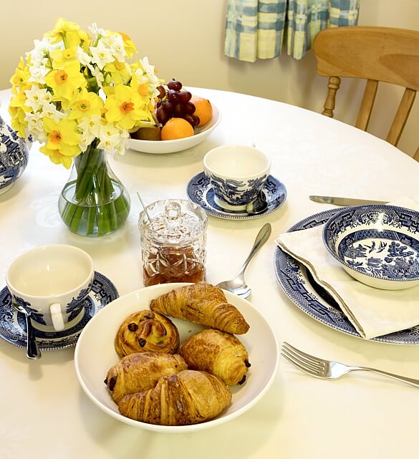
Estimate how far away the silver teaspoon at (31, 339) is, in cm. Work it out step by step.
Opposite edges: (20, 305), (35, 359)
True size across the line of sight ~ 7.7 cm
Size in pixels = sqrt((35 - 20)**2 + (359 - 305)**2) = 56 px
Focal length ~ 550 px
Depth = focal length * true size / size in pixels = 550 * 7.7 / 56 = 75.6 cm
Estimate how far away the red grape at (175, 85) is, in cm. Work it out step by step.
Opposite edges: (166, 85), (182, 85)
True size across the line of sight ~ 3.6 cm
Size in pixels = 182 - 166 = 16 px
Depth = focal length * true size / size in pixels = 550 * 3.6 / 16 = 123.8 cm
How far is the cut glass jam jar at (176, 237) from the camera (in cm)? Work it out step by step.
Opposite edges: (172, 198), (172, 283)
True size across the line of sight ~ 13.4 cm
Size in pixels = 283 - 198 = 85 px
Depth = focal length * true size / size in pixels = 550 * 13.4 / 85 = 86.7 cm
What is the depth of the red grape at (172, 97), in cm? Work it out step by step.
Opposite edges: (173, 89), (173, 105)
True size across the line of sight ~ 3.5 cm
Size in pixels = 105 - 89 = 16 px
Depth = focal length * true size / size in pixels = 550 * 3.5 / 16 = 120.3 cm
